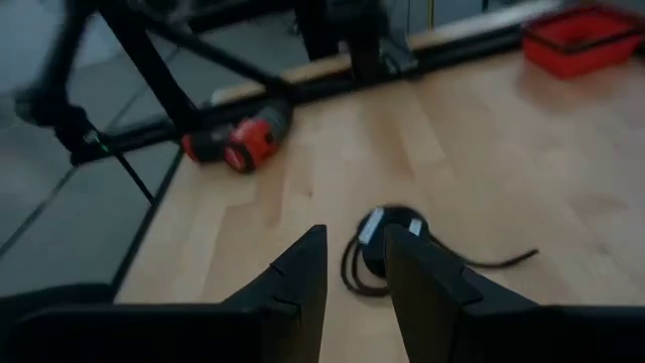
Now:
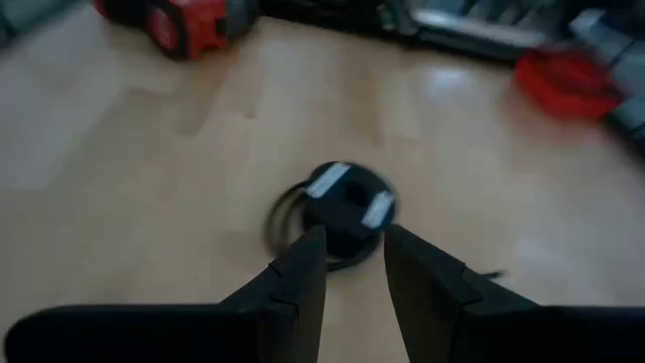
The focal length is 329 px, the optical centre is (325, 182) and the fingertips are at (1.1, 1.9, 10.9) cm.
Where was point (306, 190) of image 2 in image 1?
[358, 240]
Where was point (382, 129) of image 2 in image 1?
[411, 162]
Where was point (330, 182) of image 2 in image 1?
[372, 227]
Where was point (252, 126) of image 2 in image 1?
[314, 202]
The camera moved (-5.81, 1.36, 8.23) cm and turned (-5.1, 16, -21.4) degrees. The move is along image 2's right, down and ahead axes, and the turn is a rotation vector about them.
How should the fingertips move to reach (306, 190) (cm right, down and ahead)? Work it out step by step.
Match in image 1: (358, 240)
Lens distortion: small
Without the rotation = (358, 240) rotated by (5.1, -16, 21.4) degrees = (249, 202)
Parallax in x = 249 − 306 = -57 px
Pixels from centre = 249 − 325 = -76 px
Depth = (focal length × move right − pixels from centre × move ahead) ÷ parallax = (329 × (-5.81) − (-76) × 8.23) ÷ (-57) = (-1911.49 − (-625.48)) ÷ (-57) = -1286.01 ÷ (-57) = 22.6 cm
Right of the camera = (x − centre x) × depth ÷ focal length = (306 − 325) × 22.6 ÷ 329 = -1.3 cm
Down from the camera = (y − centre y) × depth ÷ focal length = (190 − 182) × 22.6 ÷ 329 = 0.5 cm
Offset = (right, down, depth) − fingertips = (-1.3, 0.5, 22.6) − (1.1, 1.9, 10.9) = (-2.4, -1.4, 11.7) cm
Between the fingers? no
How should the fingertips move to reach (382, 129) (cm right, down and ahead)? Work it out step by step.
Match in image 1: (411, 162)
Lens distortion: small
Without the rotation = (411, 162) rotated by (5.1, -16, 21.4) degrees = (326, 149)
Parallax in x = 326 − 382 = -56 px
Pixels from centre = 326 − 325 = 1 px
Depth = (focal length × move right − pixels from centre × move ahead) ÷ parallax = (329 × (-5.81) − 1 × 8.23) ÷ (-56) = (-1911.49 − 8.23) ÷ (-56) = -1919.72 ÷ (-56) = 34.3 cm
Right of the camera = (x − centre x) × depth ÷ focal length = (382 − 325) × 34.3 ÷ 329 = 5.9 cm
Down from the camera = (y − centre y) × depth ÷ focal length = (129 − 182) × 34.3 ÷ 329 = -5.5 cm
Offset = (right, down, depth) − fingertips = (5.9, -5.5, 34.3) − (1.1, 1.9, 10.9) = (4.8, -7.4, 23.4) cm
Between the fingers? no
